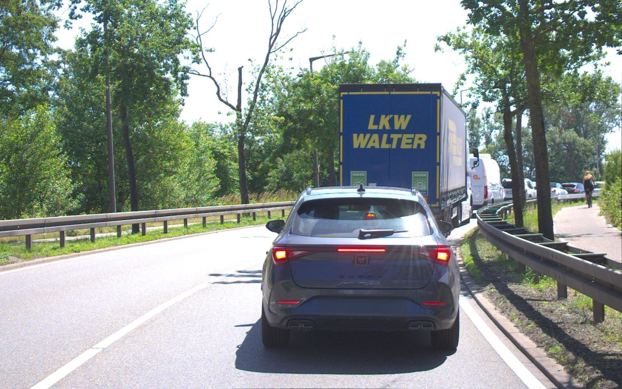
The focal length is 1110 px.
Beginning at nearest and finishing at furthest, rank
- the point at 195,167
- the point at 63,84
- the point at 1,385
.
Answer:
the point at 1,385, the point at 195,167, the point at 63,84

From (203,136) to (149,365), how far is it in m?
44.8

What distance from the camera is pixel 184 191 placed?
155 feet

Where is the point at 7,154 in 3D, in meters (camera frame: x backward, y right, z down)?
(-46.10, -12.51, -1.49)

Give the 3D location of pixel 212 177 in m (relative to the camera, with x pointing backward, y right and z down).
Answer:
(-54.65, -4.77, -0.64)

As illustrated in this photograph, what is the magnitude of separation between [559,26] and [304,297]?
11497 millimetres

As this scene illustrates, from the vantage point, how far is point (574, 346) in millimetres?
9315

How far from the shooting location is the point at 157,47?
3019 centimetres

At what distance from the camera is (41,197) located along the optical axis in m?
41.3

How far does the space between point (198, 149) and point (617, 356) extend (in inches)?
1557

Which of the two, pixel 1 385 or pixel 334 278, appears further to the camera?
pixel 334 278

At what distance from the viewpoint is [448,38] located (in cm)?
2862

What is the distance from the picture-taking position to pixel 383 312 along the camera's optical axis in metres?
8.88

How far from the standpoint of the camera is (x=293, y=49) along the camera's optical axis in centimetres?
4361

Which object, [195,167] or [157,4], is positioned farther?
[195,167]

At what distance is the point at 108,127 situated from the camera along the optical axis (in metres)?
43.8

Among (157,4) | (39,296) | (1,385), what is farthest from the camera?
(157,4)

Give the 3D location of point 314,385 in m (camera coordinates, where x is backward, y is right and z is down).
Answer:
(-8.20, 0.04, 1.43)

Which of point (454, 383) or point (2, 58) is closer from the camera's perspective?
point (454, 383)

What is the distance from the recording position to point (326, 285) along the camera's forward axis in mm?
8788

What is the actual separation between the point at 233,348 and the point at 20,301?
16.1ft

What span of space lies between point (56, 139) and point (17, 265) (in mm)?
21960

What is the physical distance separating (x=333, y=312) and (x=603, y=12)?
46.9ft
